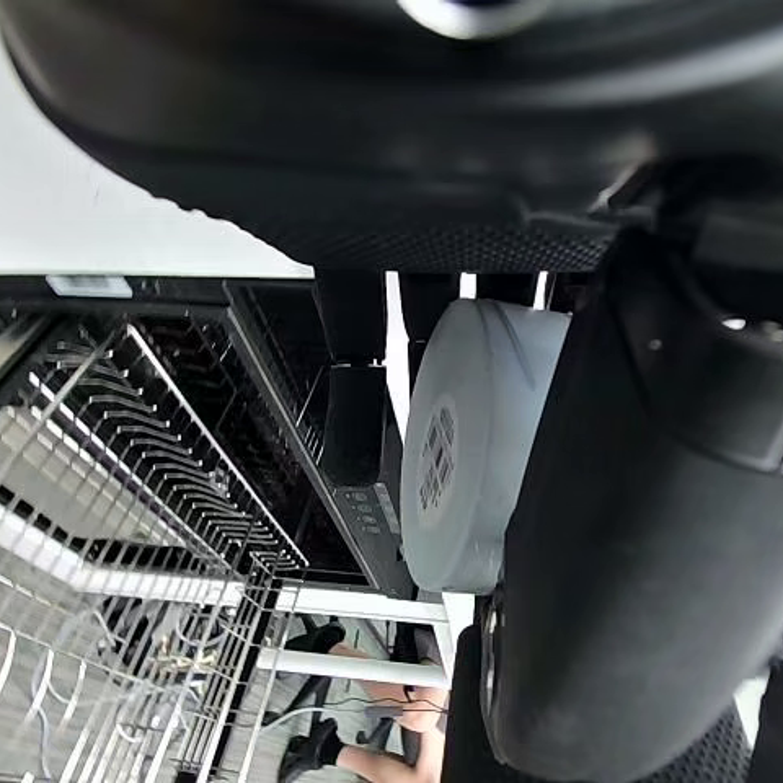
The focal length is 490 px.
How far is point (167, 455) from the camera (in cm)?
50.2
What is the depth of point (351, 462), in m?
0.143
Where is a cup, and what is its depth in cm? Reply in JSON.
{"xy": [467, 441], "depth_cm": 8.9}
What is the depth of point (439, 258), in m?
0.086
